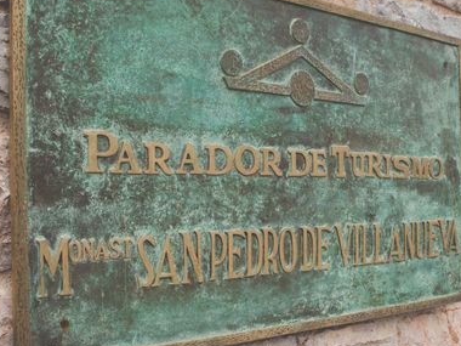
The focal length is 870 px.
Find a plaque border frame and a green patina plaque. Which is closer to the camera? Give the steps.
Plaque border frame: at (20, 163), depth ≈ 95.9 cm
Green patina plaque: at (218, 159), depth ≈ 109.6 cm
Compare the depths: 95.9 < 109.6
Answer: plaque border frame
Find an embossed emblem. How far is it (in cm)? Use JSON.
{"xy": [297, 78], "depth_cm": 116.8}
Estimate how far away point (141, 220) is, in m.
1.035
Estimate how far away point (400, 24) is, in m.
1.284
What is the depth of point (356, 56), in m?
1.235
